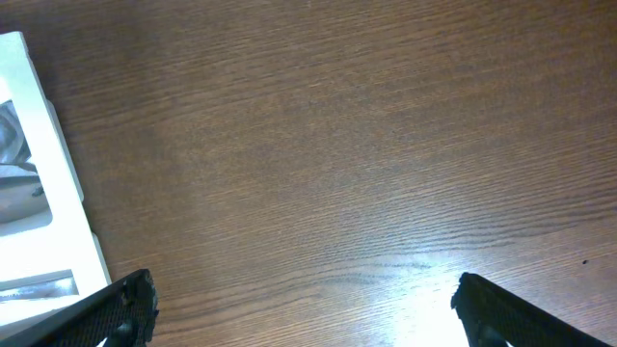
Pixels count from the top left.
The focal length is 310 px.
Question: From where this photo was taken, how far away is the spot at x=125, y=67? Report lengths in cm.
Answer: ~24.5 cm

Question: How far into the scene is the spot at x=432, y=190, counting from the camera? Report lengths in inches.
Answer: ~10.2 in

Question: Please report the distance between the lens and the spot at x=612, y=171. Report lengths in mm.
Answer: ~262 mm

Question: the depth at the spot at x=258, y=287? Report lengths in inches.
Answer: ~10.3 in

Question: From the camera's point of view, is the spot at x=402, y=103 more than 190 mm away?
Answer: yes

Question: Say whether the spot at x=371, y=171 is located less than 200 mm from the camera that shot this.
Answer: no

